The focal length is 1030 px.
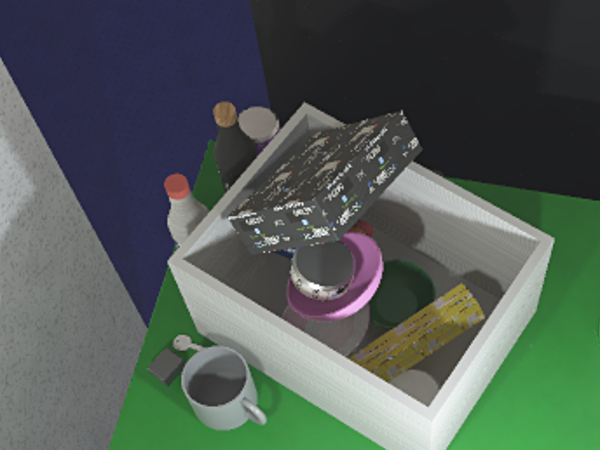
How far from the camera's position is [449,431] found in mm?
1353

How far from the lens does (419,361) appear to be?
58.02 inches

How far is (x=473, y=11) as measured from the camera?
172.9 centimetres

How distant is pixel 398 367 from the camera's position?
141.6 cm

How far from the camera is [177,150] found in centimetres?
278.8

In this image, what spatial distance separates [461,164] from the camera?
212.6 centimetres

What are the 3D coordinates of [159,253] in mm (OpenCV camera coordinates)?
(-344, 74, 2634)

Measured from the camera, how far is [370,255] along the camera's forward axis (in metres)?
1.394

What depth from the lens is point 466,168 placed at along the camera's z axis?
2133mm

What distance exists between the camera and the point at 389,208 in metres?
1.510

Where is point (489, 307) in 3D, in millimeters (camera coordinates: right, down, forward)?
(282, 123, 1507)
